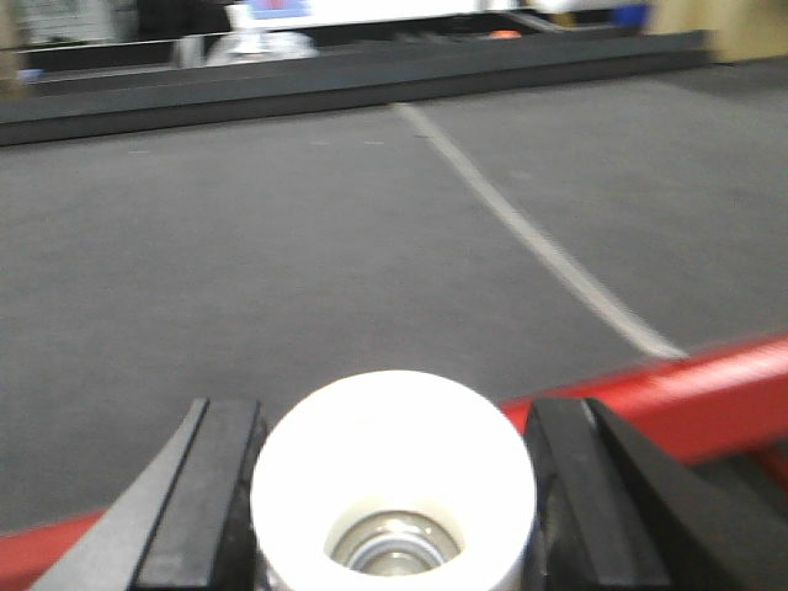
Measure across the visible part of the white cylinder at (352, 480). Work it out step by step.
True span ≈ 4.3 cm
Edge pixels: (253, 480), (533, 480)
Apparent span = 533 - 253 = 280 px
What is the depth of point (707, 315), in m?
0.595
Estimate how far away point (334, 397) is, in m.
0.113
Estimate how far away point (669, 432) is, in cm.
48.4
